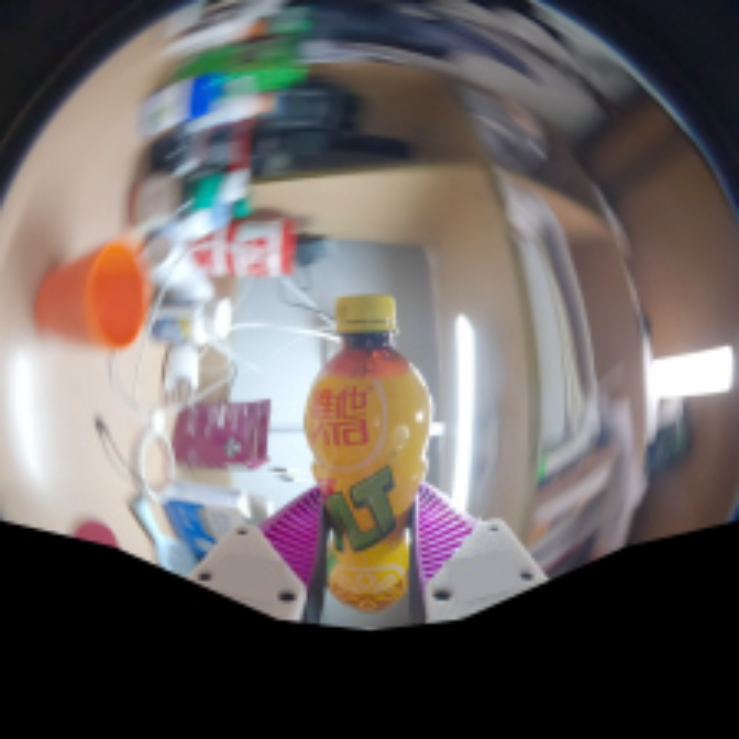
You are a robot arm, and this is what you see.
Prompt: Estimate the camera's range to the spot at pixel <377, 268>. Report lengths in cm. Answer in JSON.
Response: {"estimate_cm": 67.5}

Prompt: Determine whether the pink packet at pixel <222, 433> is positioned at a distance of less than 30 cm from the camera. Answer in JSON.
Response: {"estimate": false}

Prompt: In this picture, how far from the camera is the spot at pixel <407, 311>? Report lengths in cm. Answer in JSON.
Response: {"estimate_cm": 67.1}

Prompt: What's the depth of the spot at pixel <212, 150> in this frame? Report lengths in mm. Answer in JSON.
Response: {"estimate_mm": 269}

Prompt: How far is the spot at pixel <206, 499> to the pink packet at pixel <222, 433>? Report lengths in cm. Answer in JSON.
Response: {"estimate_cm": 11.0}

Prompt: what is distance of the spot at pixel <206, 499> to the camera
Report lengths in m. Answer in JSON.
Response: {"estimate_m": 0.292}

